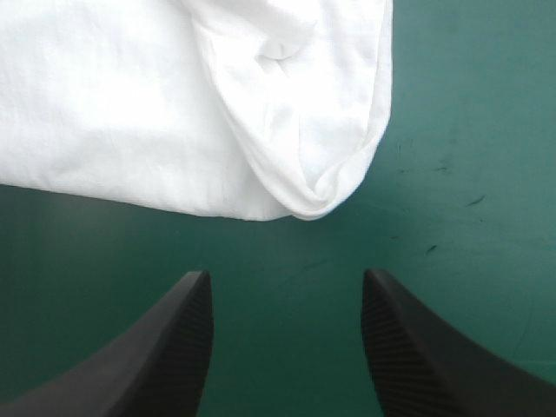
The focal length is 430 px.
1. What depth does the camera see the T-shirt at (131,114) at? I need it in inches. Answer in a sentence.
The z-distance from the camera to the T-shirt at (131,114) is 9.0 inches.
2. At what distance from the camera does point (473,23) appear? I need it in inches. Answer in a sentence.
Measured from the camera, point (473,23) is 8.2 inches away.
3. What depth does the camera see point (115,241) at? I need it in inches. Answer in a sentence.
In camera coordinates, point (115,241) has a depth of 9.7 inches.
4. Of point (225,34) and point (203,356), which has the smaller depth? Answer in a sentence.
Out of point (225,34) and point (203,356), closest to the camera is point (203,356).
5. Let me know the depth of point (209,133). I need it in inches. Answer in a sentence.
From the viewpoint of this photo, point (209,133) is 8.9 inches away.
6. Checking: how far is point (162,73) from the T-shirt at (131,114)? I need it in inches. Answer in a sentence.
In the real scene, point (162,73) and the T-shirt at (131,114) are separated by 1.1 inches, point to point.
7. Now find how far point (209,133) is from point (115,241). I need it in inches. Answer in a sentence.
Point (115,241) and point (209,133) sit about 3.3 inches from each other.
